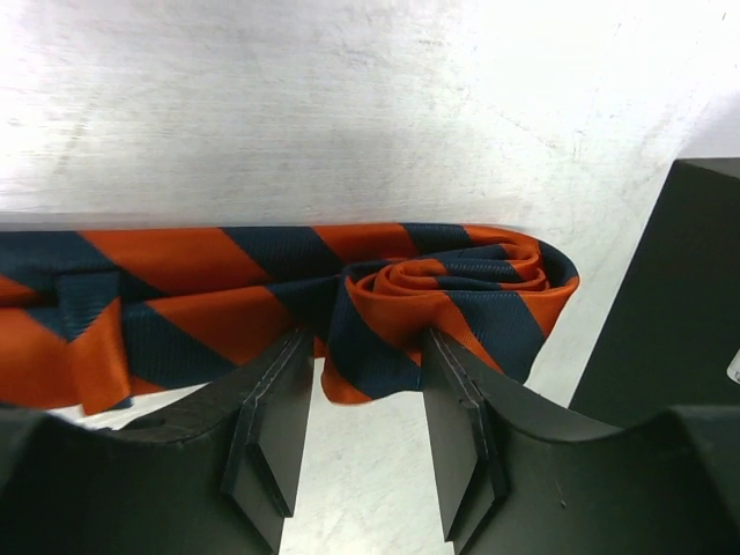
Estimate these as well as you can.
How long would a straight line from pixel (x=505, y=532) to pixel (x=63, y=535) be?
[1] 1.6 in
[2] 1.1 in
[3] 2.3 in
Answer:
[3] 2.3 in
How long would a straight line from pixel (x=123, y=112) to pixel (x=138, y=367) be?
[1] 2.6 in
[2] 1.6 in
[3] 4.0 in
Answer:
[1] 2.6 in
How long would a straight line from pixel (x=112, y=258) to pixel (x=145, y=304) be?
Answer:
0.6 in
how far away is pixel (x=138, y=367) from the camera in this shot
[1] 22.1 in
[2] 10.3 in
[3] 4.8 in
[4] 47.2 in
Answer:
[3] 4.8 in
